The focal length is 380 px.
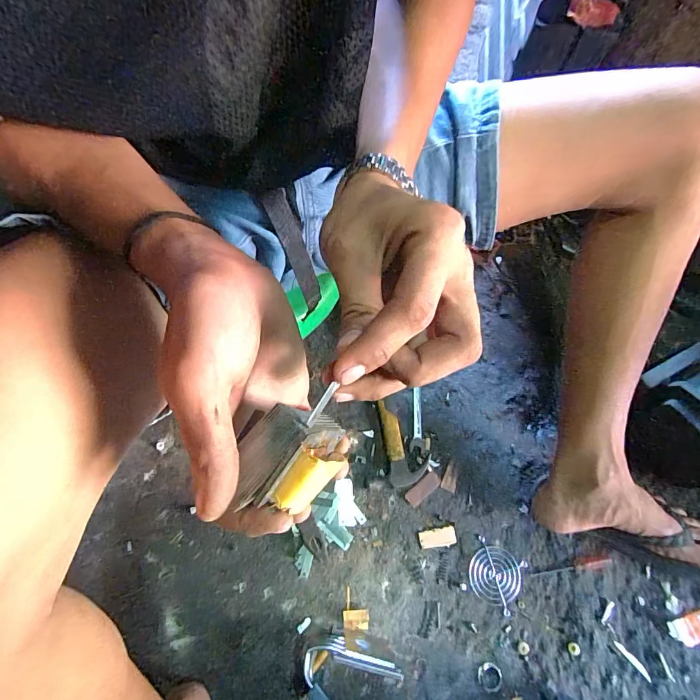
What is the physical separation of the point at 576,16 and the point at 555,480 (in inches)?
23.96

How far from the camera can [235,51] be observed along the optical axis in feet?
0.71

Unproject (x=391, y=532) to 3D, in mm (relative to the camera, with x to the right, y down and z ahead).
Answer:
(57, 264, 531)

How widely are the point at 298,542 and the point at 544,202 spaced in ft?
1.83

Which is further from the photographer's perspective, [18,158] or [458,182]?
[458,182]

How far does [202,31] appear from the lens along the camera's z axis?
0.20m

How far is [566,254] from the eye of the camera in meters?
0.53

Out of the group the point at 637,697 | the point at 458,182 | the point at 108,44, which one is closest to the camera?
the point at 108,44

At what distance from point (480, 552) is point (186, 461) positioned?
445 millimetres

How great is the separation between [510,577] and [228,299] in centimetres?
56.1

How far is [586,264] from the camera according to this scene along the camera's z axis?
19.70 inches

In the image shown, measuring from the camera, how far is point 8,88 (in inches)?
7.11

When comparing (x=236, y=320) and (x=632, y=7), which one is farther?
(x=632, y=7)

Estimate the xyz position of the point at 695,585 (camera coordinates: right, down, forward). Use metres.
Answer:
(0.493, 0.340, 0.546)

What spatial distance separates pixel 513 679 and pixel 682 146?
645 mm

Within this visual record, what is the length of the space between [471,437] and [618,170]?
0.38 meters

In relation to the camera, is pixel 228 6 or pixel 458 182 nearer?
pixel 228 6

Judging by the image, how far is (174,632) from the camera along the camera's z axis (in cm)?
45.7

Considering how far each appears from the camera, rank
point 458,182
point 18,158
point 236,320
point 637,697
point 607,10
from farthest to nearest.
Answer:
point 607,10
point 637,697
point 458,182
point 18,158
point 236,320

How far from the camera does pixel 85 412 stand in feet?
0.61

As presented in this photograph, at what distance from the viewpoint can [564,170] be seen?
488mm

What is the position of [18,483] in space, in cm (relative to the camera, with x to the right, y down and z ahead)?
(-13.3, 5.4, 14.2)

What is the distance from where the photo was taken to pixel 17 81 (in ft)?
0.59
